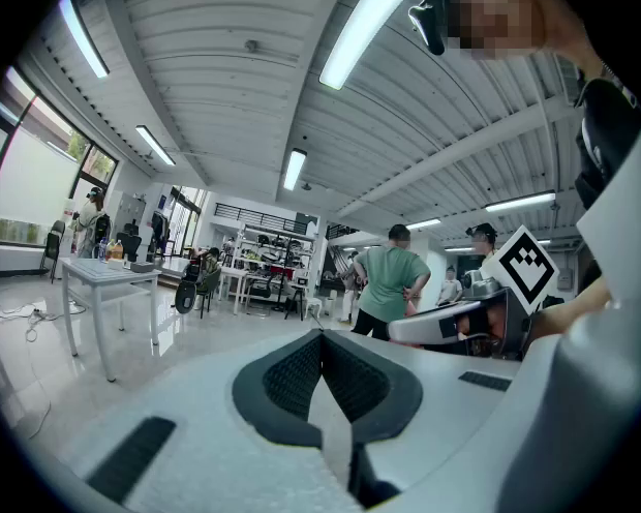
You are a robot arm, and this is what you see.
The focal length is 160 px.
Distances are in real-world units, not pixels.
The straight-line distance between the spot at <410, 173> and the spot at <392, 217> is 8 ft.
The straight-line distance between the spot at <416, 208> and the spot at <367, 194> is 4 ft.
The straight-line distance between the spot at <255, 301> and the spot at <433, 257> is 19 ft.
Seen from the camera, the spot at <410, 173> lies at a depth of 7 ft.
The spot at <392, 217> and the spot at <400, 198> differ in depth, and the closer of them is the spot at <400, 198>.
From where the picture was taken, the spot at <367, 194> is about 10 ft away.
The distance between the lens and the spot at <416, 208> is 11 ft.
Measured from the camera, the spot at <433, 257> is 16 ft away.
